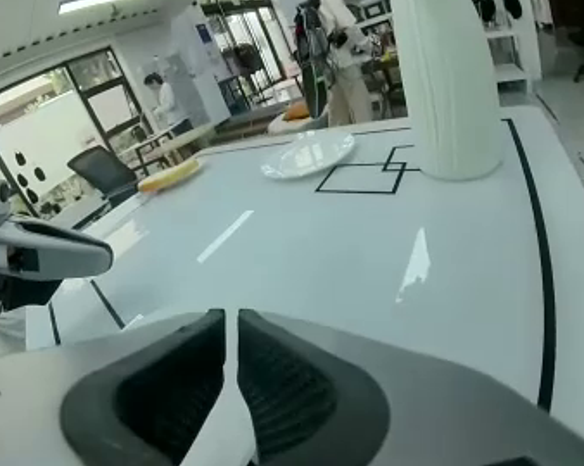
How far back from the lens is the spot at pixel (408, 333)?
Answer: 6.3 inches
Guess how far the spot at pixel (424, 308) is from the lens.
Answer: 6.6 inches
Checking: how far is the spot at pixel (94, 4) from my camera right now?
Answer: 63.8 inches
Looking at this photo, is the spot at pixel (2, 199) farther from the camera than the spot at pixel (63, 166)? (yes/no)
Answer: No
